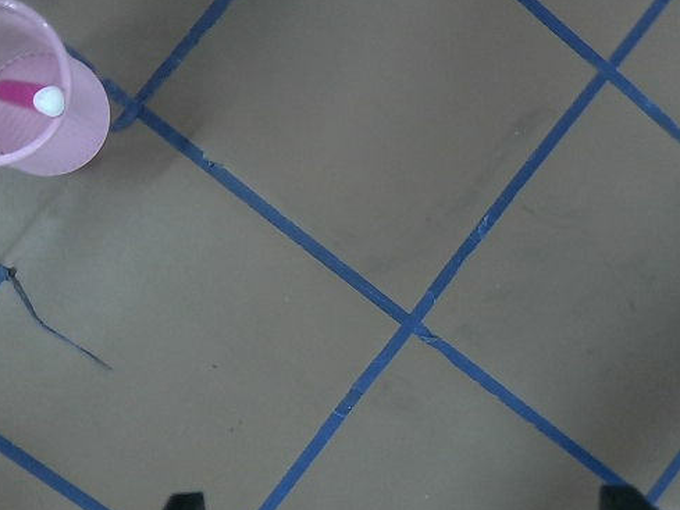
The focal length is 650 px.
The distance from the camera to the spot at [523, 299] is 483 millimeters.
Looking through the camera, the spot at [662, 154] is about 491 millimeters away.
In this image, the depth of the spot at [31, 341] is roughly 447 millimeters.
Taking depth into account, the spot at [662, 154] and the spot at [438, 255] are 190 millimeters apart.
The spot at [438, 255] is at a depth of 475 millimeters.
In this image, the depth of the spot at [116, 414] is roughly 455 millimeters.
